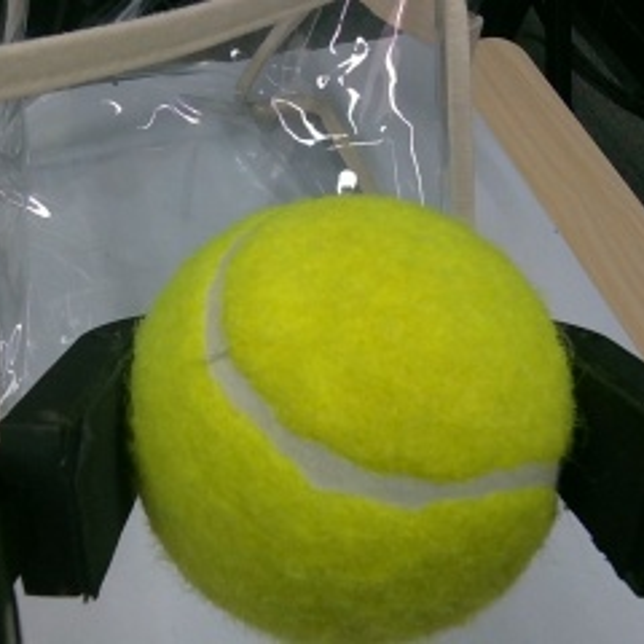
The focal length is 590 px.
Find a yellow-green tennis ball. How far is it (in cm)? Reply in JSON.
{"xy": [355, 406], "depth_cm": 6.5}
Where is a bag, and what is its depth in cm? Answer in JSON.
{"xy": [4, 170], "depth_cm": 35.6}
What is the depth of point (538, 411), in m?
0.07
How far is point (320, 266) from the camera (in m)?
0.08
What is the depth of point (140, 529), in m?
0.28
